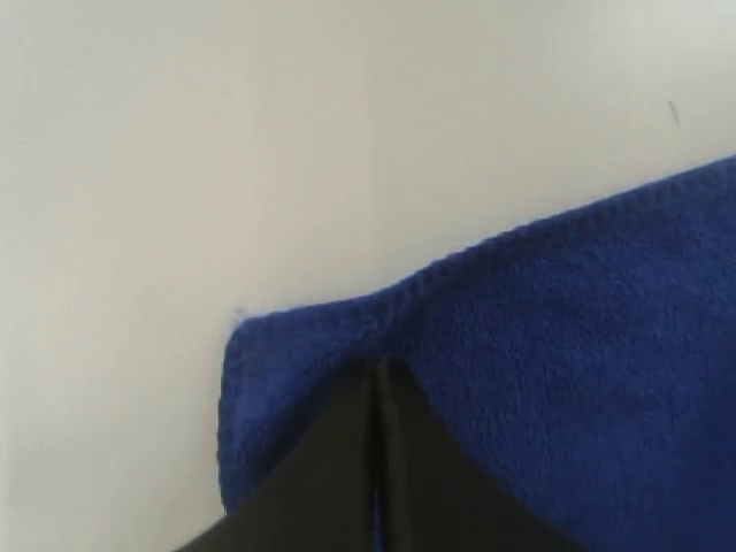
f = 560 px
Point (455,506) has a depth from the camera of 2.7 inches.
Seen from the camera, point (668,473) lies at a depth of 5.3 inches.
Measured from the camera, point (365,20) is 5.6 inches away.
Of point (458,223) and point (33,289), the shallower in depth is point (33,289).
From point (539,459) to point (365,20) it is 4.4 inches.
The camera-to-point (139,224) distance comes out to 4.9 inches.
